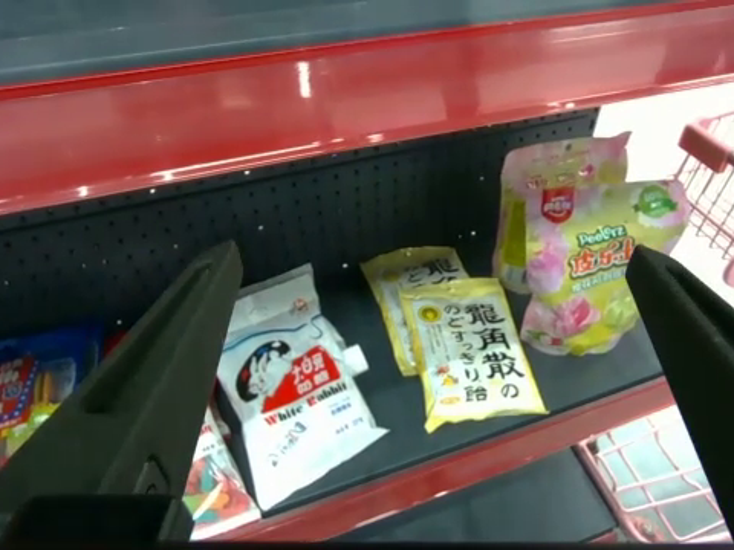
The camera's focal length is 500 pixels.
Range to the snack bags at (x=470, y=352)? -> I'd say 560 millimetres.
Range to point (x=574, y=72)? -> I'd say 218 millimetres.
Range to point (x=569, y=205)? -> I'd say 496 millimetres.
